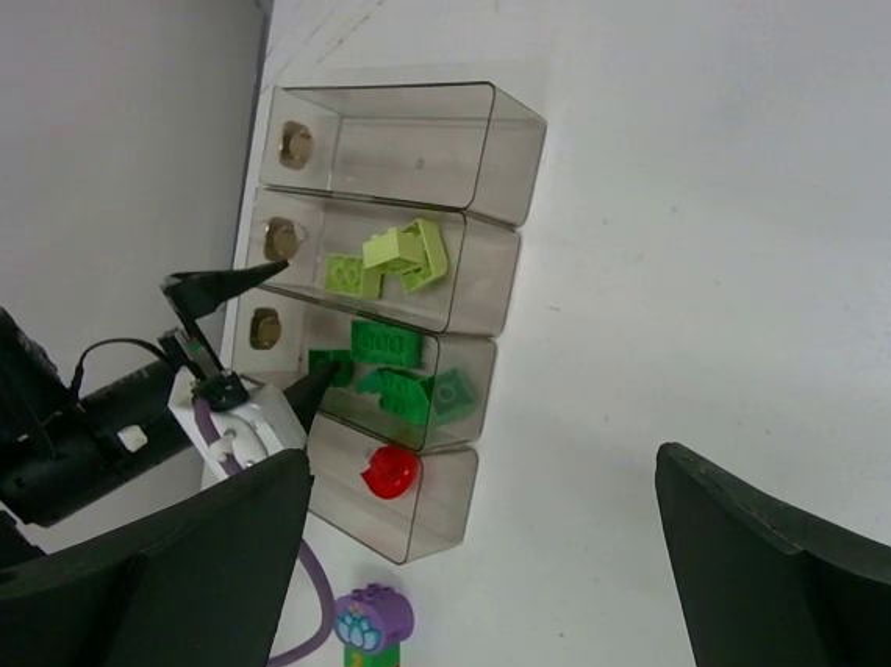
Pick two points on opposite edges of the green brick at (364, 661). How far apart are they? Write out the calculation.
True size ≈ 4.3 cm
Endpoints: (344, 663), (399, 659)
Size in pixels = √((399 − 344)² + (663 − 659)²) = 55 px
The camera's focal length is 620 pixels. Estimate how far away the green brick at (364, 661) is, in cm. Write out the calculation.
Depth = focal length × true size / size in pixels = 620 × 4.3 / 55 = 48.5 cm
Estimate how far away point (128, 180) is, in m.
0.635
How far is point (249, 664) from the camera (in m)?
0.113
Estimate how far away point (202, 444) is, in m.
0.313
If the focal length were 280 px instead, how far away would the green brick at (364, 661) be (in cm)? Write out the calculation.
Depth = focal length × true size / size in pixels = 280 × 4.3 / 55 = 21.9 cm
